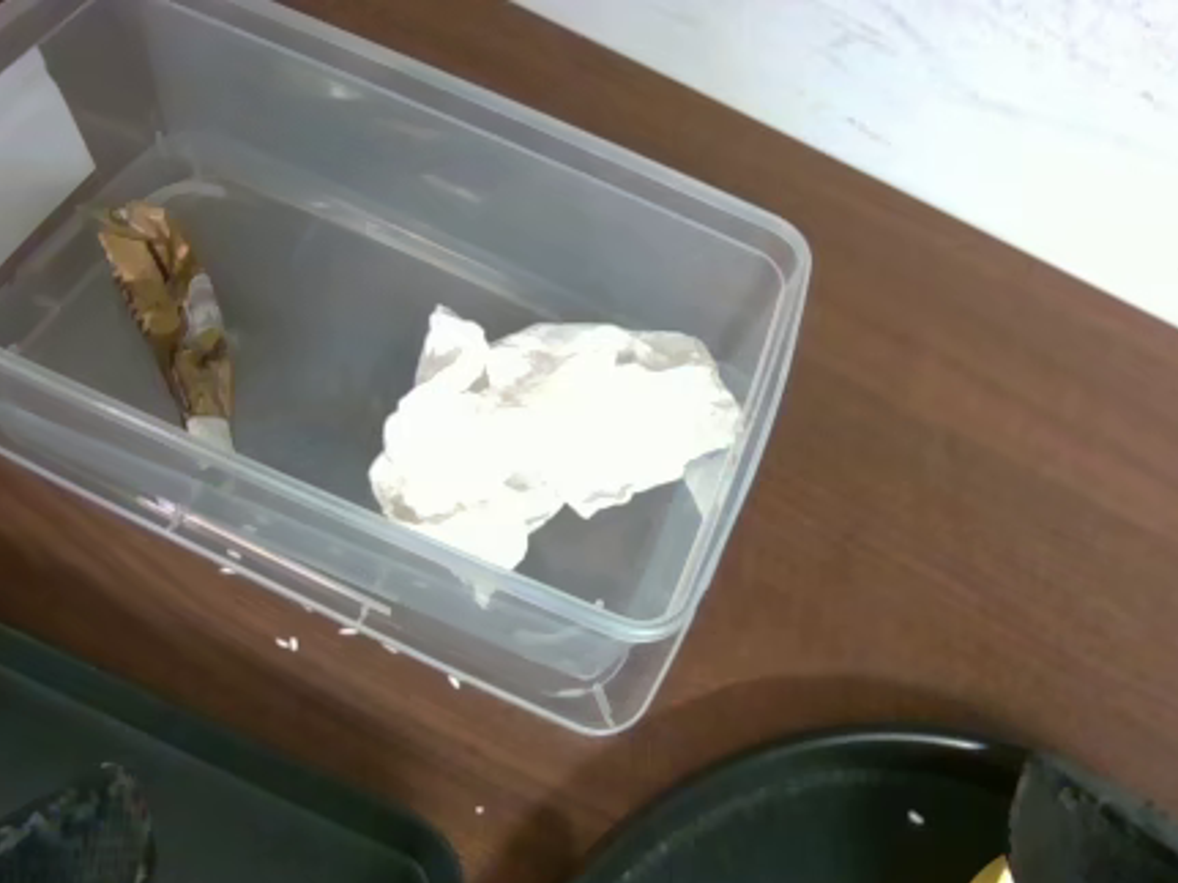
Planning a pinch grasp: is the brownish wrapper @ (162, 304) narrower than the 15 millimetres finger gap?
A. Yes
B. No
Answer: B
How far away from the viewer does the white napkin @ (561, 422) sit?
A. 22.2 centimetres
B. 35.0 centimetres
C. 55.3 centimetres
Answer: B
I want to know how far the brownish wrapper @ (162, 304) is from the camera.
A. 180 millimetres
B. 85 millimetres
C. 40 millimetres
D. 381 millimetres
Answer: D
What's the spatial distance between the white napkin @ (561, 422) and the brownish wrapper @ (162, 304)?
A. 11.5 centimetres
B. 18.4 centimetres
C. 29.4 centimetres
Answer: B
